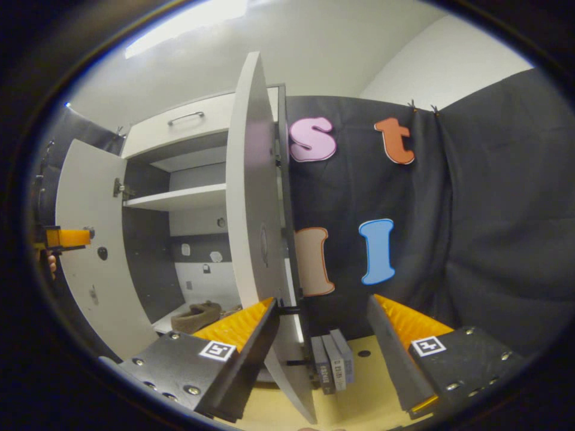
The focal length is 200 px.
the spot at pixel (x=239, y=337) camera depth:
8 centimeters
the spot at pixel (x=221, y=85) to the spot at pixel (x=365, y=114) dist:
188 centimeters
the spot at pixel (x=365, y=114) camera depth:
73 centimeters
